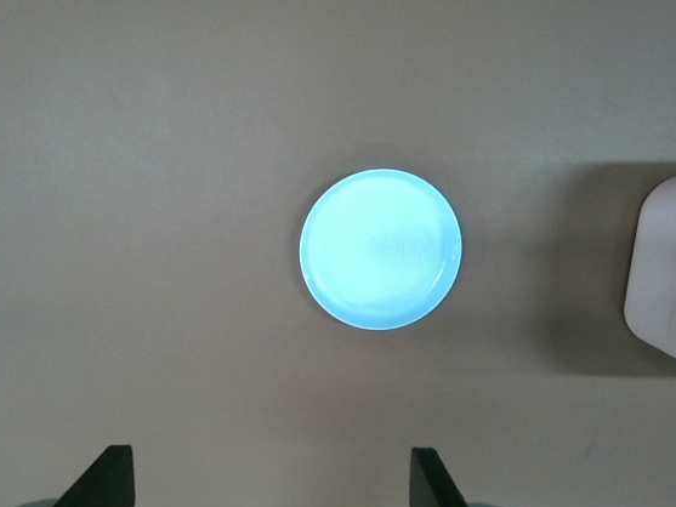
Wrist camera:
> Give the distance from the end effector fingertips to the blue plate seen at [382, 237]. (in centimeters) Leave out the unit.
42.4
